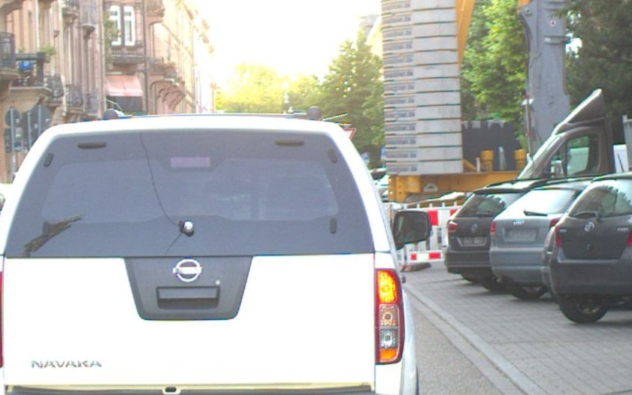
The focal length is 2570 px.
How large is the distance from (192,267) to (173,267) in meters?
0.08

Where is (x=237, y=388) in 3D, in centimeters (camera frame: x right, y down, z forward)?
(-31, 74, 1006)

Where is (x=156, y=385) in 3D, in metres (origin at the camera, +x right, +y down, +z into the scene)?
(-0.62, 0.73, 10.08)

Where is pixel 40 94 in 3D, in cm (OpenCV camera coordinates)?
(-775, -289, 7219)

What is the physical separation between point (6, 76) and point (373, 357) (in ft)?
190

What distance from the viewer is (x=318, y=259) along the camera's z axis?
1007 cm

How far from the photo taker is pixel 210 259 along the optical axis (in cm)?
1002

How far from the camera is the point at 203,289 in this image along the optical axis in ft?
32.9

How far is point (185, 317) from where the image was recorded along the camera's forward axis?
10078 mm

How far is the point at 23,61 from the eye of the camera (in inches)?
2652

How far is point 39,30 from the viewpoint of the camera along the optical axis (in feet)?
254

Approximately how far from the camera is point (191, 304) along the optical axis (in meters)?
10.1

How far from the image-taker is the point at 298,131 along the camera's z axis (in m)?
10.3

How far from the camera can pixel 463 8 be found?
167ft
